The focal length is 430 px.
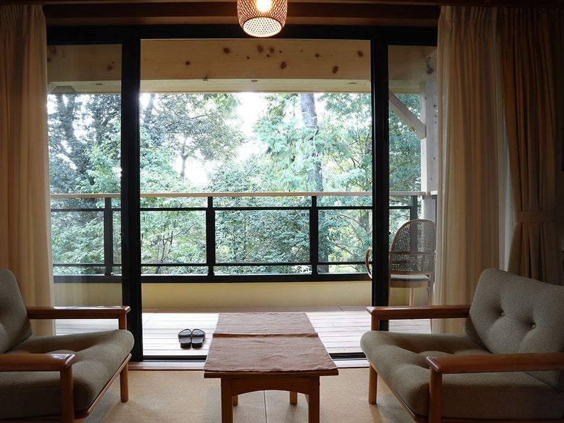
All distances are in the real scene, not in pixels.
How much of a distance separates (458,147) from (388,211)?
621mm

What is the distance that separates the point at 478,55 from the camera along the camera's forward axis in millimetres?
2863

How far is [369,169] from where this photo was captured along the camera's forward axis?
7.17 meters

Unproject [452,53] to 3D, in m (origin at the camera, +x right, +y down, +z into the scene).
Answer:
(1.11, -1.03, 2.86)

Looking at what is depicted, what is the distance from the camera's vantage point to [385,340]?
226 cm

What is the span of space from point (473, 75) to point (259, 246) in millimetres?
3344

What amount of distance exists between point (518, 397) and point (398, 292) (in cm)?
147

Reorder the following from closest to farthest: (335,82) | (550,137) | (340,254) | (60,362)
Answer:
(60,362)
(550,137)
(335,82)
(340,254)

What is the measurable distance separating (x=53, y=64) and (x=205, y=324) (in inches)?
98.0

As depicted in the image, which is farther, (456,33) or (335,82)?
(335,82)

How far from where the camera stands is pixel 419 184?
3.09 m

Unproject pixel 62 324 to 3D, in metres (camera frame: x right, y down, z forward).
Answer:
(-1.55, 0.80, 2.92)

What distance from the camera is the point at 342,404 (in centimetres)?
241

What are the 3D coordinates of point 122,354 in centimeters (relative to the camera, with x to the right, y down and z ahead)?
(-81, 73, 211)

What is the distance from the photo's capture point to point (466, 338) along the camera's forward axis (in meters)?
2.36

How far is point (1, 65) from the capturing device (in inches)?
103

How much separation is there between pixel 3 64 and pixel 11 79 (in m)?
0.10

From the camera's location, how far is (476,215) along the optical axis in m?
2.85

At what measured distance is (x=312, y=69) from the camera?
383cm

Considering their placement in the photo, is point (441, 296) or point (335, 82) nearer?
point (441, 296)

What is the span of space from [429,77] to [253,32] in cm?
164

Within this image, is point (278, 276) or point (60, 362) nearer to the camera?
point (60, 362)

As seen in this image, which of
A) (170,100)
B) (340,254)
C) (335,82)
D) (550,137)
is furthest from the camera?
(170,100)
